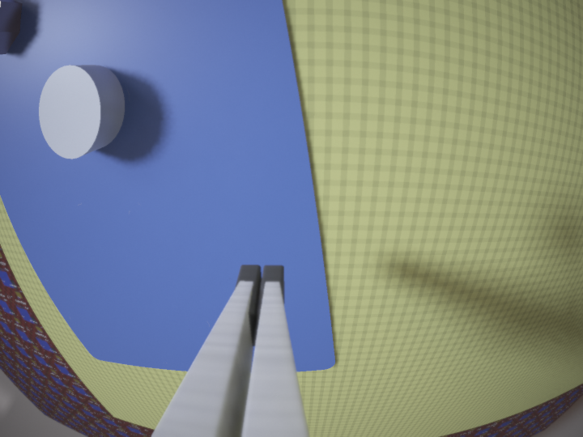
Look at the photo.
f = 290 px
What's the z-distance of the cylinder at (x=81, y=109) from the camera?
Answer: 10.7 centimetres
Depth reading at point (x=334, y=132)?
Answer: 13.3 centimetres
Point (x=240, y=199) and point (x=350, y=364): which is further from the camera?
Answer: point (x=350, y=364)
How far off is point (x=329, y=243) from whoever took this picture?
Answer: 16.0 centimetres
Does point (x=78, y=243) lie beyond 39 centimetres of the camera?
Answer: no
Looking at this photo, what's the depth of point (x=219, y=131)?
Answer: 13.3 centimetres
